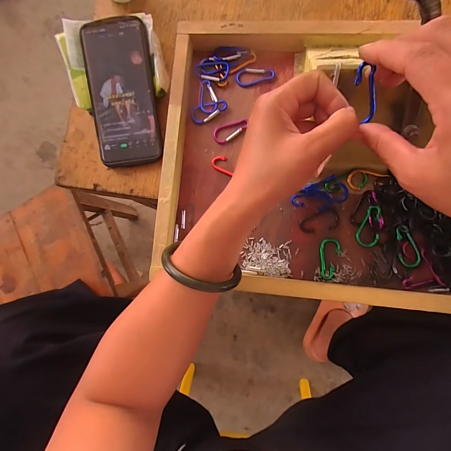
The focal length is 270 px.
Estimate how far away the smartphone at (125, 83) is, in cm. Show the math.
Opposite edges: (110, 17), (135, 165)
Physical size parallel to the image plane ≈ 18.5 cm
Size in pixels = √((135 − 110)² + (165 − 17)²) = 150 px
Depth = focal length × physical size ÷ size in pixels = 270 × 18.5 ÷ 150 = 33.3 cm
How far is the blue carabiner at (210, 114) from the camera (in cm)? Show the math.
Opposite edges: (190, 116), (227, 108)
Physical size parallel to the image plane ≈ 4.4 cm
Size in pixels = √((227 − 190)² + (116 − 108)²) = 38 px
Depth = focal length × physical size ÷ size in pixels = 270 × 4.4 ÷ 38 = 31.3 cm
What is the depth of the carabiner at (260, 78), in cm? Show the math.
Opposite edges: (235, 79), (275, 73)
Physical size parallel to the image plane ≈ 4.9 cm
Size in pixels = √((275 − 235)² + (79 − 73)²) = 40 px
Depth = focal length × physical size ÷ size in pixels = 270 × 4.9 ÷ 40 = 33.1 cm
